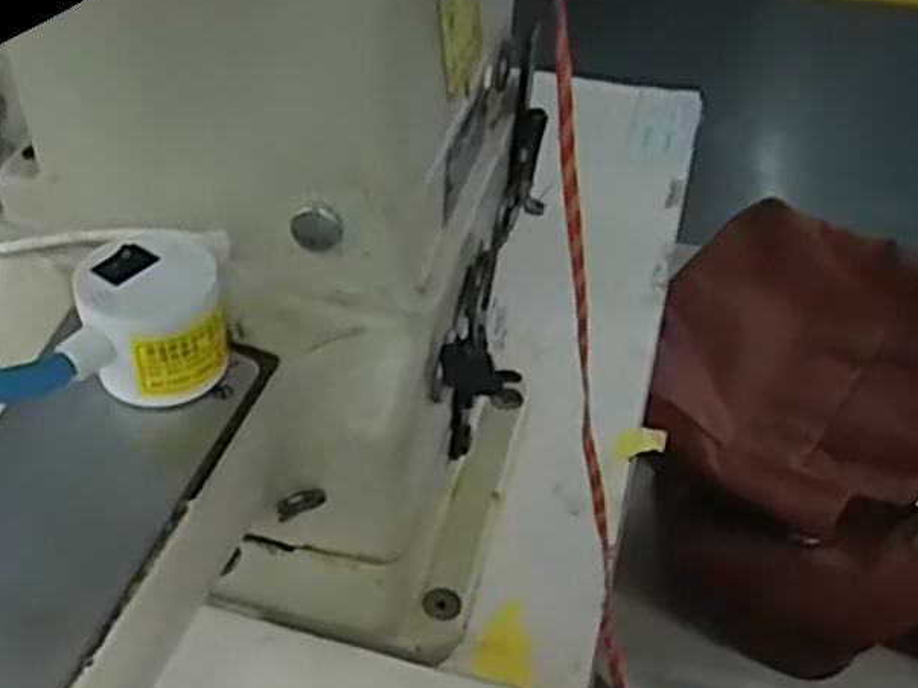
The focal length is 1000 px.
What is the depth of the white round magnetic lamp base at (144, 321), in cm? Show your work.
Edge pixels: (144, 232), (144, 409)
Real size ≈ 4.7 cm
Apparent size = 409 - 232 = 177 px
Depth = focal length × real size / apparent size = 1000 × 4.7 / 177 = 26.6 cm
